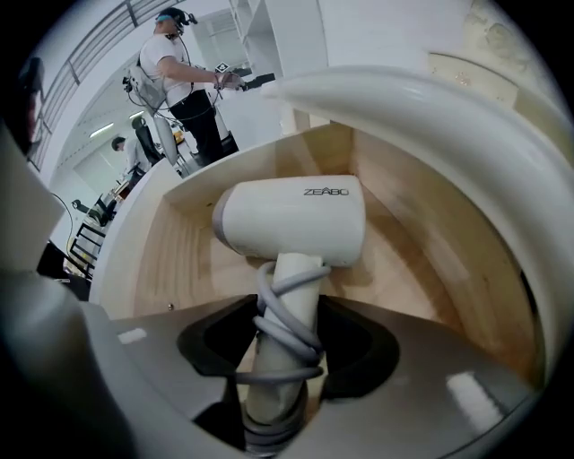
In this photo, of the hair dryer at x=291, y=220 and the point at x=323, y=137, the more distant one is the point at x=323, y=137.
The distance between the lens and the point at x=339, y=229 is 0.079 m.
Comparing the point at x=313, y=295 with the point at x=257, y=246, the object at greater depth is the point at x=257, y=246.
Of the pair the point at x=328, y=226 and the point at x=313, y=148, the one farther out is the point at x=313, y=148.
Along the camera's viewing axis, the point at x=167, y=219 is 0.125 m out.
